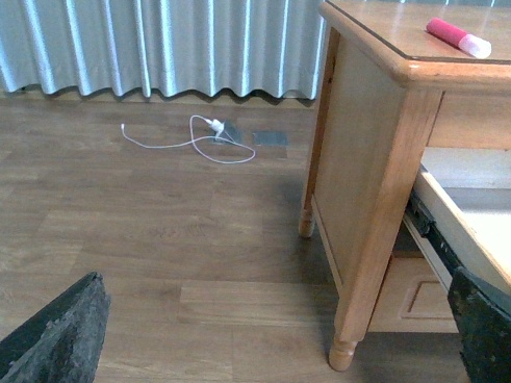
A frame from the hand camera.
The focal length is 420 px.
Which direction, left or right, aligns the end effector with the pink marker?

Right

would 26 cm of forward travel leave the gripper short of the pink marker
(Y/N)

Y

